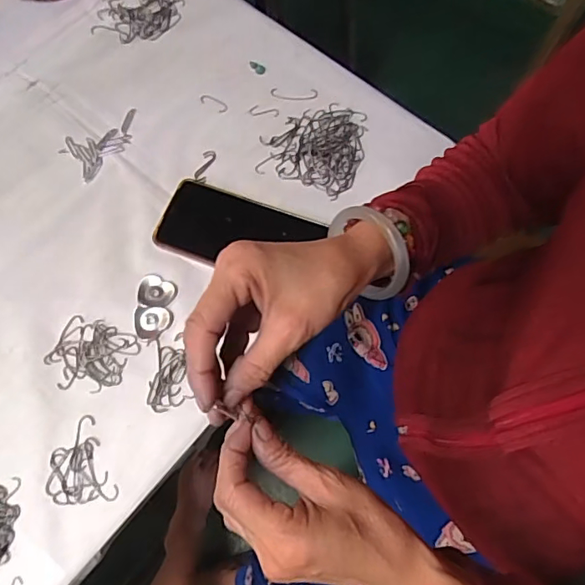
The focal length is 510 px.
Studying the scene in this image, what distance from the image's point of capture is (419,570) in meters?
0.281

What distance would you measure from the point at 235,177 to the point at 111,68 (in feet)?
0.679

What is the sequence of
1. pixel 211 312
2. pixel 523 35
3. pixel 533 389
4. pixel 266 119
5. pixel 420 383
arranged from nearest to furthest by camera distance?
pixel 211 312
pixel 533 389
pixel 420 383
pixel 266 119
pixel 523 35

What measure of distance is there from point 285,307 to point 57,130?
16.31 inches

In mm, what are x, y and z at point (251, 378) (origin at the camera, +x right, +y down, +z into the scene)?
(-21, 45, 270)

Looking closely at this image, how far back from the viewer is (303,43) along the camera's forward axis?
0.575 m

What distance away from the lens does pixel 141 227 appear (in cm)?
50.8

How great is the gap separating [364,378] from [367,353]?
32 millimetres

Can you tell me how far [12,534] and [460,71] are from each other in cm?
152.8

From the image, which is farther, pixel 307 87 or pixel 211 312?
pixel 307 87

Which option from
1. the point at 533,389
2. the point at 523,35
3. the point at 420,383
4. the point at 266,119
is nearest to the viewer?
the point at 533,389

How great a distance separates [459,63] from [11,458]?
4.873 ft

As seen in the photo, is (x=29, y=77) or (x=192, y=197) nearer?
(x=192, y=197)

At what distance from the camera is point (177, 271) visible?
0.493m

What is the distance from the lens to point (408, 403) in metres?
0.483

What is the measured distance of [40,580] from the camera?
1.366 ft

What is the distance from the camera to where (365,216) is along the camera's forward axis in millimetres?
321

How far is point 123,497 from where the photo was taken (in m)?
0.434

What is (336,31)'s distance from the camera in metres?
1.303

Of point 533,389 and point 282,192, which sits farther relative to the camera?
point 282,192

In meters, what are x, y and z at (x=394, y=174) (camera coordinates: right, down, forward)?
(0.105, -0.122, 0.519)

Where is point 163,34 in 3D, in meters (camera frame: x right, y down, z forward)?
(-0.151, -0.301, 0.581)

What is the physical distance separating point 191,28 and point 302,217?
28.3 cm
